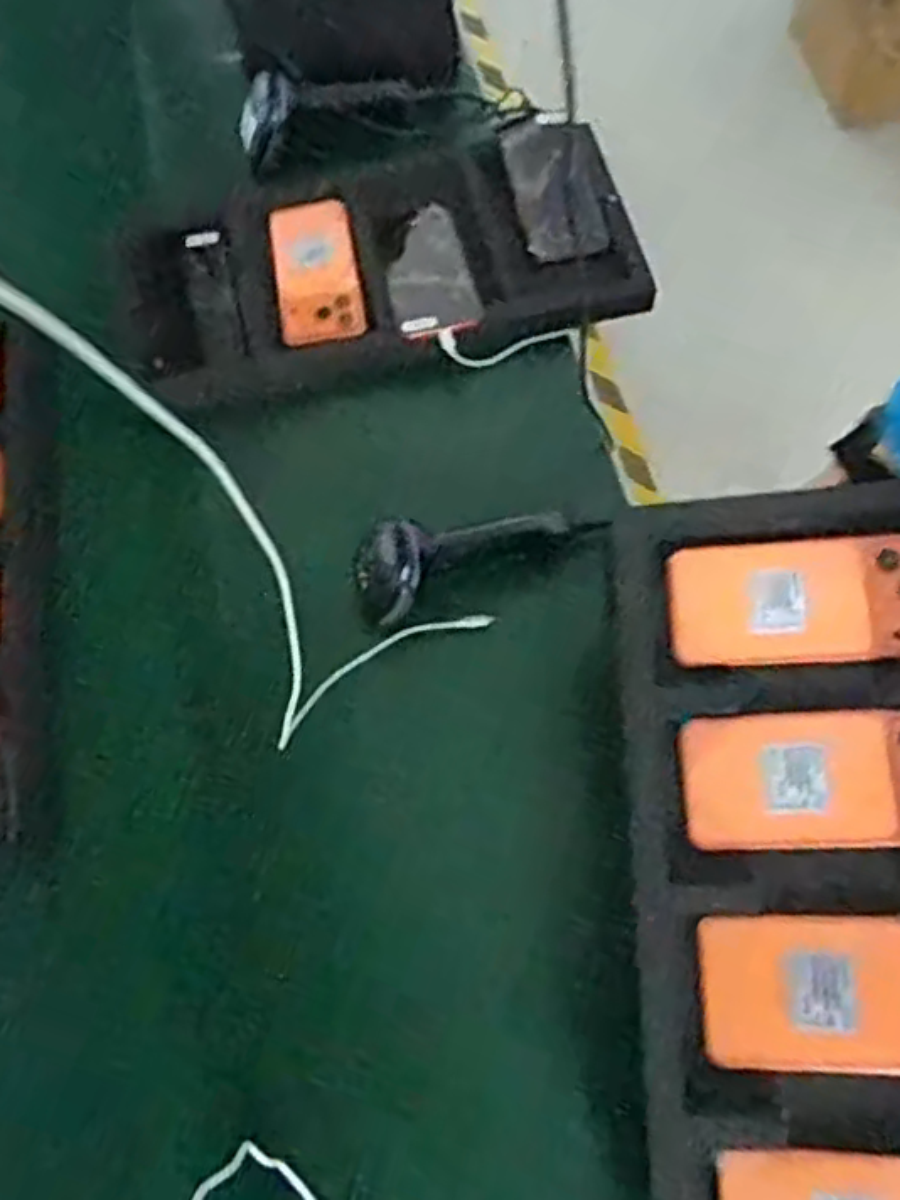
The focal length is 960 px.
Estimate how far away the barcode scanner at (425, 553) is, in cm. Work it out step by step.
Edges: (376, 631), (608, 520)
Physical span across the view: about 20.5 cm
Span in the image = sqrt((608 - 376)^2 + (631 - 520)^2) = 257 px
Distance from the camera = focal length * physical span / span in the image = 960 * 20.5 / 257 = 76.6 cm
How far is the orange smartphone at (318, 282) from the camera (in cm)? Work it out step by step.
Edges: (304, 203), (326, 343)
Physical span across the view: about 13.4 cm
Span in the image = sqrt((326 - 304)^2 + (343 - 203)^2) = 142 px
Distance from the camera = focal length * physical span / span in the image = 960 * 13.4 / 142 = 90.6 cm
